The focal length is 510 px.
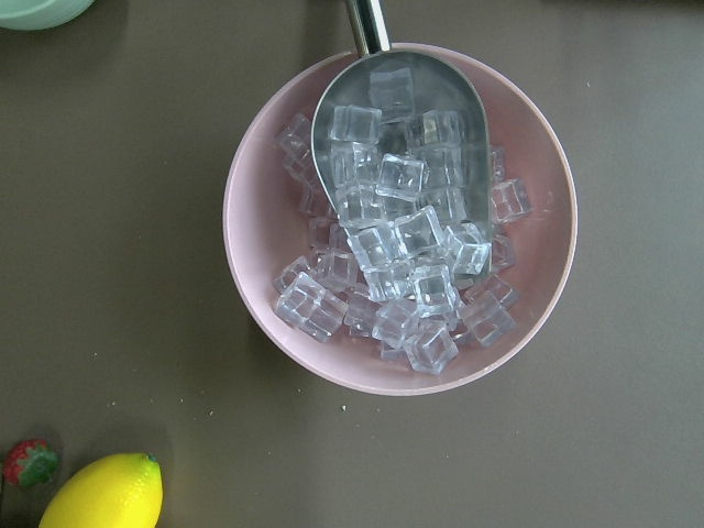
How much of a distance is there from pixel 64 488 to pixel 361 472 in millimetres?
201

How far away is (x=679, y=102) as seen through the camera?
0.387 meters

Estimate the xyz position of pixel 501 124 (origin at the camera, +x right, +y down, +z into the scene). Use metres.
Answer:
(0.092, -0.086, 0.317)

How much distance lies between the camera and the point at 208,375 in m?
0.380

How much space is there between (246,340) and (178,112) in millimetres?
181

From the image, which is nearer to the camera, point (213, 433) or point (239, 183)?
point (239, 183)

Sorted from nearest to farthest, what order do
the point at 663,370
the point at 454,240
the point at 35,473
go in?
the point at 454,240 → the point at 35,473 → the point at 663,370

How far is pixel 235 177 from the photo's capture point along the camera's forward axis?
0.290 meters

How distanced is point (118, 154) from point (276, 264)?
0.161 meters

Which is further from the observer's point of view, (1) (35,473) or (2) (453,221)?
(1) (35,473)

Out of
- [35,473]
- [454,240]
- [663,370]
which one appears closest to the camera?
[454,240]

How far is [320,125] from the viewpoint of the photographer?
0.957 ft

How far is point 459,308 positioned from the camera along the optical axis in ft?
1.009

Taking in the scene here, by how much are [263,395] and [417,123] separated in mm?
224

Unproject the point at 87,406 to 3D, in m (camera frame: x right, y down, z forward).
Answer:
(-0.199, 0.108, 0.380)

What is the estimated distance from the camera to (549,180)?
0.992 ft

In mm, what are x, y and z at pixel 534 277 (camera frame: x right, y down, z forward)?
(111, 9, 313)

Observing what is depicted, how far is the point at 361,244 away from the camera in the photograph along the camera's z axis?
0.298m

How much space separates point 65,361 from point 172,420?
0.302 ft

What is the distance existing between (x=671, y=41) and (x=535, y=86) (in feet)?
0.367

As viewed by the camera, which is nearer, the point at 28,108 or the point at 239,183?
the point at 239,183

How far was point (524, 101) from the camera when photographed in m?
0.288

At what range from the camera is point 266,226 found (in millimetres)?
331
